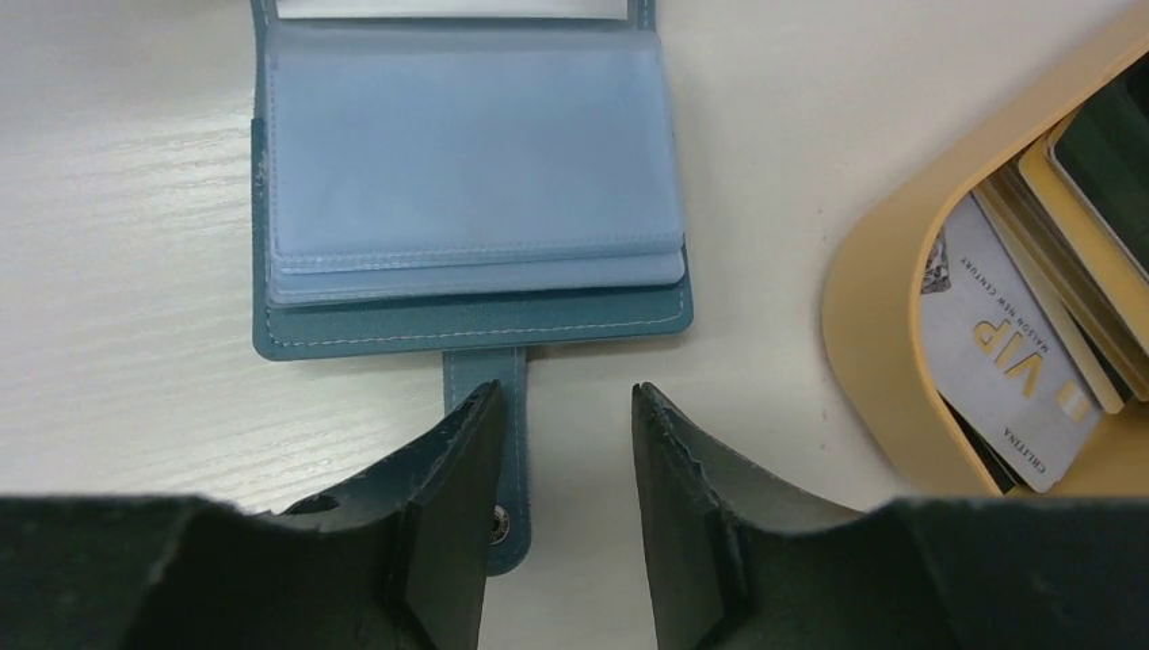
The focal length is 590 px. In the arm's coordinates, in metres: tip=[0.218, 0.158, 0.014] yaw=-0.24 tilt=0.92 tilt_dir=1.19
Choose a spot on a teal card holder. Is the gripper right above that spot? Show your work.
Teal card holder: pixel (480, 325)
Spot straight below the gripper: (560, 390)
Gap right in the image: about -0.021 m
Gap up in the image: about 0.017 m
Image right, in the arm's axes = (cos(yaw), sin(yaw)) = (cos(-0.24), sin(-0.24)) = (0.971, -0.238)
Image up, in the arm's axes = (-sin(yaw), cos(yaw)) = (0.238, 0.971)
Move = gap right * image right + gap up * image up = -0.021 * (0.971, -0.238) + 0.017 * (0.238, 0.971) = (-0.016, 0.022) m
Target = tip + move = (0.218, 0.158) + (-0.016, 0.022) = (0.202, 0.180) m
Length of the move = sqrt((-0.016)^2 + 0.022^2) = 0.027 m
Lined up (within 0.02 m)? 0.027 >= 0.02, so no
